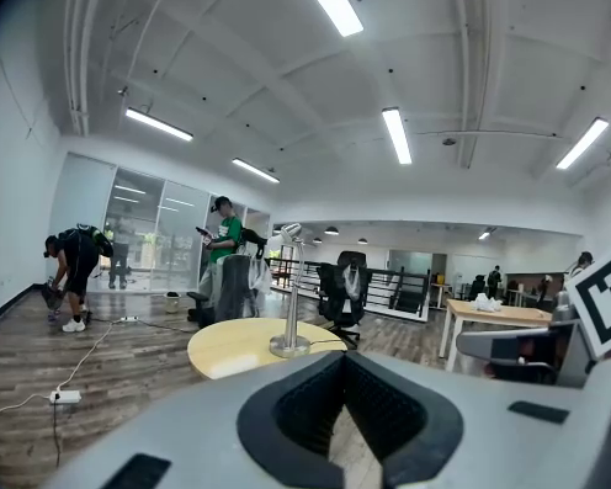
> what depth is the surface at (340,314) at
Its depth is about 194.4 centimetres.
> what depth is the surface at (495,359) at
Its depth is about 9.6 centimetres.
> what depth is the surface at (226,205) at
Its depth is about 248.2 centimetres.
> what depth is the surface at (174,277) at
Its depth is about 379.7 centimetres.
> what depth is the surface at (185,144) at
Its depth is about 373.8 centimetres.
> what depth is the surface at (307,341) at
Its depth is about 64.8 centimetres.
